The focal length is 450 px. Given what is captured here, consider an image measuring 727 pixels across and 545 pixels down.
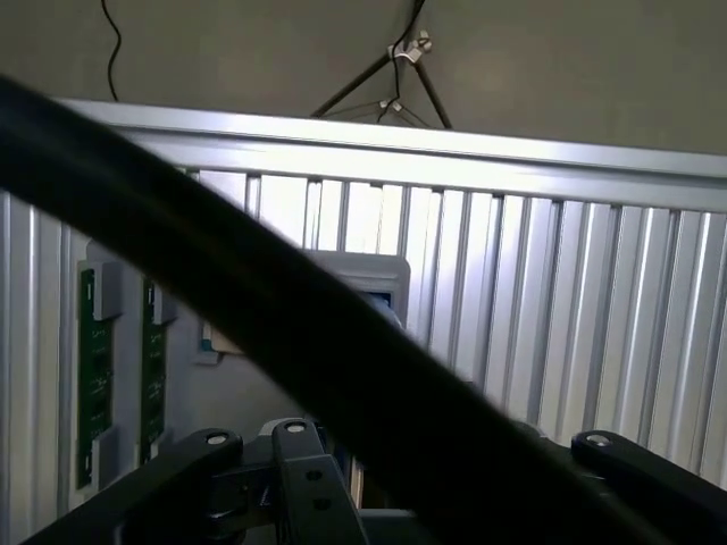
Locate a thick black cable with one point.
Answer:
[283,341]

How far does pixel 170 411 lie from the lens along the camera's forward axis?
11.42 inches

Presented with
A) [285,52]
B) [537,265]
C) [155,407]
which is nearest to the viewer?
[155,407]

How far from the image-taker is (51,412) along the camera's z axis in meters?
0.30

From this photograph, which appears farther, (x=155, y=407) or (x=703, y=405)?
(x=703, y=405)

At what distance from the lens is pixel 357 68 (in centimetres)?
112.4

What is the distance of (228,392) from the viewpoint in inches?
11.46

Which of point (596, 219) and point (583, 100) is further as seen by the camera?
point (583, 100)

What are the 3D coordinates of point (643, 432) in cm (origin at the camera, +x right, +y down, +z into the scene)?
(19.7, 10.9, 31.0)

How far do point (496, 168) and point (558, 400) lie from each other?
0.538 feet

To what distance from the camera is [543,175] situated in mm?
296

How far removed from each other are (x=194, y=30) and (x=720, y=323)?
1.24 metres

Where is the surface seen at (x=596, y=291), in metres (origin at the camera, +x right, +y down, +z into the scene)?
(0.159, 0.009, 0.302)

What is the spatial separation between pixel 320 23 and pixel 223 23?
0.25 metres

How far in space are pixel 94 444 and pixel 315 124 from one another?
243 millimetres

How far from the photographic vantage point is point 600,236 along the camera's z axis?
300mm

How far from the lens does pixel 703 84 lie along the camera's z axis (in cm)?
116.4

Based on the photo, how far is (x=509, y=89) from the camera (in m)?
1.15
